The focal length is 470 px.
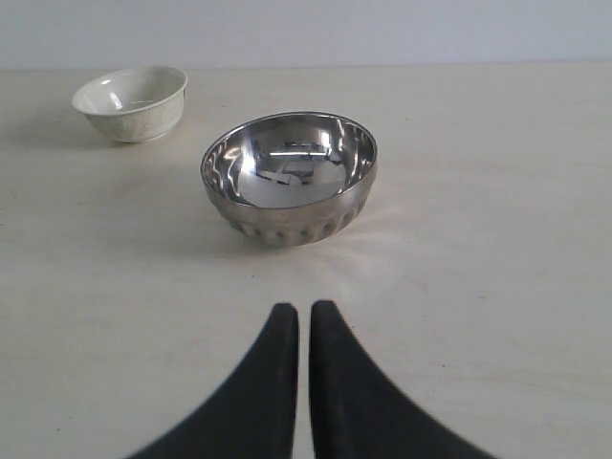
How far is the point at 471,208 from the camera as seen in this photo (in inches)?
15.56

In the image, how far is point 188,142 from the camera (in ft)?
1.730

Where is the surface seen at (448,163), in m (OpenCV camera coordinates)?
(0.136, -0.044, 0.450)

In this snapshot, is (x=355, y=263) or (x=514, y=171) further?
(x=514, y=171)

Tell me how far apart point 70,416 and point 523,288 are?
29.9 cm

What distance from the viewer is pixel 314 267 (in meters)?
0.359

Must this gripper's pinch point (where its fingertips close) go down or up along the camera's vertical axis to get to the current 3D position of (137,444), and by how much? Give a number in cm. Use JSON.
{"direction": "down", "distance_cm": 9.7}

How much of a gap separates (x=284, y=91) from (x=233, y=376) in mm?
563

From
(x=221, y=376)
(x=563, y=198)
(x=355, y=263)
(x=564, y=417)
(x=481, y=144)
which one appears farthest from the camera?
(x=481, y=144)

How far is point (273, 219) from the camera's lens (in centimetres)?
31.2

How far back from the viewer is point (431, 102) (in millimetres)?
551

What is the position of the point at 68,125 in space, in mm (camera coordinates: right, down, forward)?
(-293, -105, 589)

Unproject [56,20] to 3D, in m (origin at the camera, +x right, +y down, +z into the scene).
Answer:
(-0.358, -0.274, 0.688)

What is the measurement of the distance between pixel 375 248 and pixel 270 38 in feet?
1.320

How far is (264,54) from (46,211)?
0.364 m

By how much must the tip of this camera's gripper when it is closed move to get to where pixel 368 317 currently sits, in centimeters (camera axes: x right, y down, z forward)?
(4.3, 4.0, 19.6)

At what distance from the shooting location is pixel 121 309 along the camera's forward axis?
343 mm

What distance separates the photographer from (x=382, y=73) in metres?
0.633

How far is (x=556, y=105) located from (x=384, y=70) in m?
0.218

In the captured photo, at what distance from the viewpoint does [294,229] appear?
31.9 cm

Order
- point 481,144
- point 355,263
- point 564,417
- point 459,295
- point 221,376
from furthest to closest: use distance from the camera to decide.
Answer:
point 481,144 → point 355,263 → point 459,295 → point 221,376 → point 564,417

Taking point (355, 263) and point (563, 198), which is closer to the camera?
point (355, 263)

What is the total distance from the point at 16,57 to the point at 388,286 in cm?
71.3

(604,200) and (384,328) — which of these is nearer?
(384,328)

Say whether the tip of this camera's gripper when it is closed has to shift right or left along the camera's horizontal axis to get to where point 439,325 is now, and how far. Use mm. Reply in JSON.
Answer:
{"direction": "right", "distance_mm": 88}

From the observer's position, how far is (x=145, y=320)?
332 mm

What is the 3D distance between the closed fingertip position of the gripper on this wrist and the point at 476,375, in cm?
19.7
